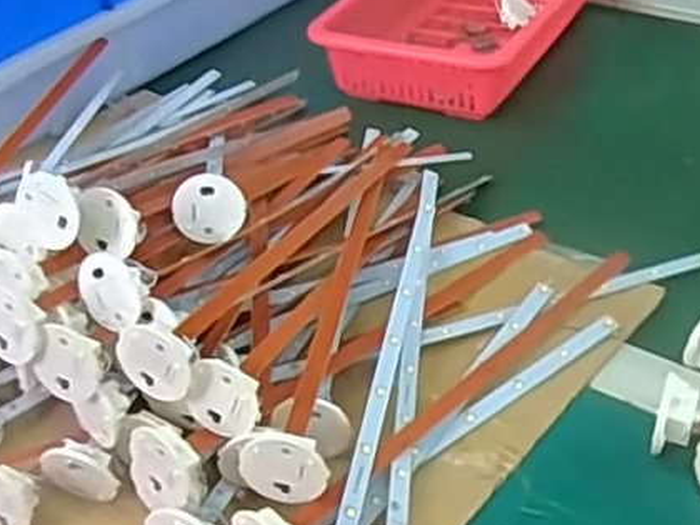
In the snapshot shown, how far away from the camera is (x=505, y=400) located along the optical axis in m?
0.488

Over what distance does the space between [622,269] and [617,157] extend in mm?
144

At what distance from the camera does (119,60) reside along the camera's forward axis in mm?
757

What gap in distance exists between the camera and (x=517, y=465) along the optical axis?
0.462 metres

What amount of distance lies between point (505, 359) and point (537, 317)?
0.038 meters

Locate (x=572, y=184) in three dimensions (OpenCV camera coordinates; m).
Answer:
(0.151, -0.054, 0.660)

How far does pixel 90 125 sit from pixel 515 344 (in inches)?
14.87

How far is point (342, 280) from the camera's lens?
52.6 cm

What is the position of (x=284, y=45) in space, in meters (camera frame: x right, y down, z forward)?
(-0.062, -0.200, 0.877)

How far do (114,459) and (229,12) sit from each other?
521 mm

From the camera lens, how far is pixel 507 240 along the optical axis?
599 mm

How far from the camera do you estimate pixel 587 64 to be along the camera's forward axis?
0.807 m

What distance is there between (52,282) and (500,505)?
245 millimetres

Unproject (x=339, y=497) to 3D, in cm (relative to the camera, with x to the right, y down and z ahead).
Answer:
(-0.6, 10.4, 42.4)

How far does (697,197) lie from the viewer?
637 millimetres

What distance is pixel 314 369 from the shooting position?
46.3cm

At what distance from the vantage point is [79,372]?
1.415 ft

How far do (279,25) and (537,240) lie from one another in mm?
419
